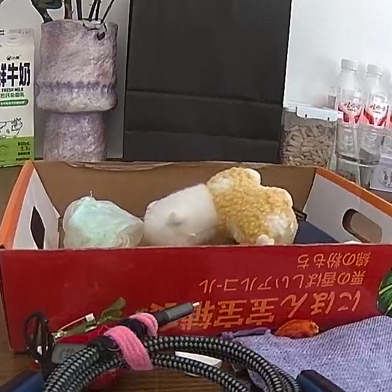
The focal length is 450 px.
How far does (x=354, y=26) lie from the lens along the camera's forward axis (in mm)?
815

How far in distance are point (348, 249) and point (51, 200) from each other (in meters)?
0.303

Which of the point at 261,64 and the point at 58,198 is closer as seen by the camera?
the point at 58,198

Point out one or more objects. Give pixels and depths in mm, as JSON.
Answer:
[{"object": "milk carton", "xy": [11, 100], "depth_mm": 677}, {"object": "seed jar", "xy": [305, 135], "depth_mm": 751}, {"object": "red cardboard box", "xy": [216, 284], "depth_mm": 266}, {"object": "black paper bag", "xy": [204, 68], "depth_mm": 700}]

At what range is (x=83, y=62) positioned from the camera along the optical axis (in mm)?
657

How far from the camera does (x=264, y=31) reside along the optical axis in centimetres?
68.8

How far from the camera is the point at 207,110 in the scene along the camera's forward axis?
0.716m

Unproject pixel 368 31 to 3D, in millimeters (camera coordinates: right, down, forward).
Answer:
(347, -342, 822)

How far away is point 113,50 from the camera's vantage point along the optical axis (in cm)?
69.8

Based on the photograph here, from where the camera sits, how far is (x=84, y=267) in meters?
0.240

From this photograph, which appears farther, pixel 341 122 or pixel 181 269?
pixel 341 122

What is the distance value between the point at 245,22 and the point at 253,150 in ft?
0.701

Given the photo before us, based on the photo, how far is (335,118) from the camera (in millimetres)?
746

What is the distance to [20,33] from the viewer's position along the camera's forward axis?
0.672 meters

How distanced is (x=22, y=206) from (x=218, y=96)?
1.518 feet

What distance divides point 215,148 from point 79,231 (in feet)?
1.397

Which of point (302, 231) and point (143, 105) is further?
point (143, 105)

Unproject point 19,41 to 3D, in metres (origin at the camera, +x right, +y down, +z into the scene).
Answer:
(-0.279, -0.260, 0.661)
